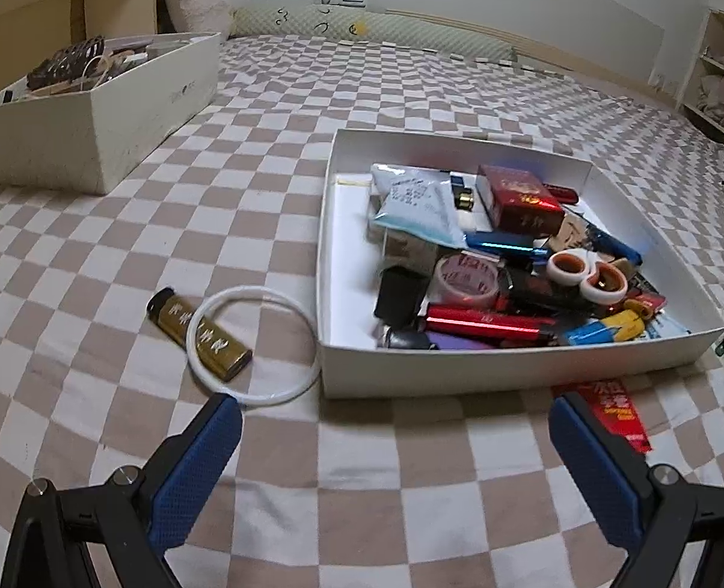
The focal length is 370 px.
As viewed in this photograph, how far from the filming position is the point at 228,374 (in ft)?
0.622

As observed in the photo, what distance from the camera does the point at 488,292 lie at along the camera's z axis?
220 millimetres

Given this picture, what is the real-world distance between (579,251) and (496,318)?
111 millimetres

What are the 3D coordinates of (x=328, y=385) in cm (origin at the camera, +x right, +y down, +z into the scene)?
(-1.7, 4.7, 18.4)

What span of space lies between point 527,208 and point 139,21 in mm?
1034

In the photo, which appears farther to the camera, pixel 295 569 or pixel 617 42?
pixel 617 42

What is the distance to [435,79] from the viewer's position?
2.196ft

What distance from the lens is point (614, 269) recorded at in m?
0.228

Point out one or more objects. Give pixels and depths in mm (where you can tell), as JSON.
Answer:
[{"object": "shallow white box", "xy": [330, 264]}, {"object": "red sachet", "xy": [616, 411], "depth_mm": 186}, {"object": "white ring", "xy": [252, 339]}, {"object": "gold lighter", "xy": [201, 334], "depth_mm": 199}, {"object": "wooden shelf", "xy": [35, 17]}]

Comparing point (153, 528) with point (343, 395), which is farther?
point (343, 395)

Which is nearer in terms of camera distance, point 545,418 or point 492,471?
point 492,471

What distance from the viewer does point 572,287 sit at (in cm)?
22.5

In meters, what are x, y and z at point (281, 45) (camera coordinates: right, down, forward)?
(-0.221, -0.636, 0.784)

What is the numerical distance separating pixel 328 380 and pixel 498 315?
10.5cm

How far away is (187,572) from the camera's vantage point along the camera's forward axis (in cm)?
11.3

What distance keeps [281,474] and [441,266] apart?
15.7 cm

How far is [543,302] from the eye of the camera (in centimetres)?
21.9

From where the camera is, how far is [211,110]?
0.472m
